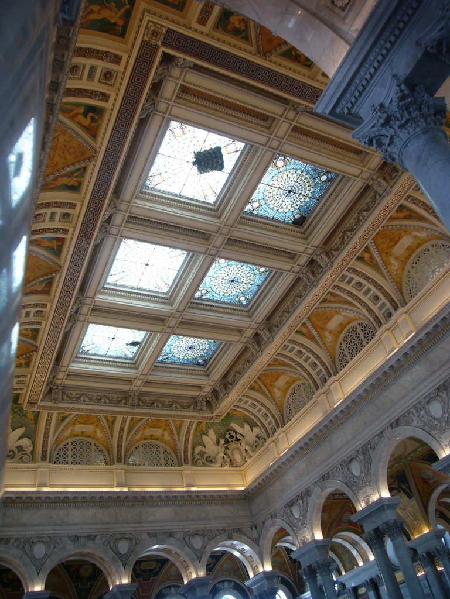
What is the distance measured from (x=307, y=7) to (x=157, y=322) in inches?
329

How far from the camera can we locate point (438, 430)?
32.4 ft

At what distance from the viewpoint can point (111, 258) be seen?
34.4 ft

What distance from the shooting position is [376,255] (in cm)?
1157

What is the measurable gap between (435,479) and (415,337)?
7.46 metres

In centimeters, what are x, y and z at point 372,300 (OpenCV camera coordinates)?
(357, 2, 1214)

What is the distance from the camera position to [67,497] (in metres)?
13.4

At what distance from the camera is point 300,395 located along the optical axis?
48.3 ft

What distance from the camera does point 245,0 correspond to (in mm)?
5148

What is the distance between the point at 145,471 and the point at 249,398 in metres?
3.84

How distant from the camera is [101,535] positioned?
1348 centimetres

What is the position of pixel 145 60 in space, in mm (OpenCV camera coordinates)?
(-1128, -3401, 7148)

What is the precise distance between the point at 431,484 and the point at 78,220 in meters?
13.2

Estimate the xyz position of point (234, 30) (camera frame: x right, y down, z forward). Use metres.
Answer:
(0.13, -3.83, 7.15)

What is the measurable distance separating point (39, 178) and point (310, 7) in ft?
11.5

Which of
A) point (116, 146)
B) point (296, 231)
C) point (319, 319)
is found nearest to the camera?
point (116, 146)

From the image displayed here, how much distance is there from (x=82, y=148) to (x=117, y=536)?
10.4m

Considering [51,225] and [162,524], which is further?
[162,524]

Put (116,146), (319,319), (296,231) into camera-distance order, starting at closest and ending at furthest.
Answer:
(116,146) < (296,231) < (319,319)

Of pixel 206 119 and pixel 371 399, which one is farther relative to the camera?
pixel 371 399

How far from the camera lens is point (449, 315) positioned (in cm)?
975

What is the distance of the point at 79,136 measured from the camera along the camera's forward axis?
8.00 m
